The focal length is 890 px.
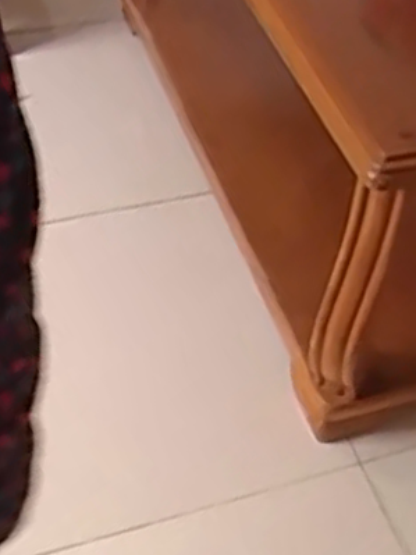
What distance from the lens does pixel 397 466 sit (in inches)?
66.95

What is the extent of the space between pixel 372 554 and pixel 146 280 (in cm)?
58.6

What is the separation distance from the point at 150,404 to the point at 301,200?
566 millimetres

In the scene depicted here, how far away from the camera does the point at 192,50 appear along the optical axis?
6.484 ft

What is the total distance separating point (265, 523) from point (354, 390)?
0.707 feet

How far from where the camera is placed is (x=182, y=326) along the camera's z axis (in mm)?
1472

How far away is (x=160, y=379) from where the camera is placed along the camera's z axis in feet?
4.466

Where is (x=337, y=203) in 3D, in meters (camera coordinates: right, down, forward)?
(0.240, -0.136, 1.638)

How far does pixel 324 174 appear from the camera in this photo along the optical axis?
66.11 inches

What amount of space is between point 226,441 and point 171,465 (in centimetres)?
8.7

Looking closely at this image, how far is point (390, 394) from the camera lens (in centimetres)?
118.9

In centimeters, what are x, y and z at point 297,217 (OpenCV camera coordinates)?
(17.2, -11.5, 170.5)

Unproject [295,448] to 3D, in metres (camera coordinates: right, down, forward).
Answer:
(0.126, 0.246, 1.263)

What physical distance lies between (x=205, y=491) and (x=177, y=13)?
1176 mm

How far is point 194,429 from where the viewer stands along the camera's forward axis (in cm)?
129.6

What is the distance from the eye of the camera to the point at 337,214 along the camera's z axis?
1.641 metres

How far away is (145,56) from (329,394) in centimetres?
85.4

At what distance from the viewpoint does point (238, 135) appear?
185.4 centimetres
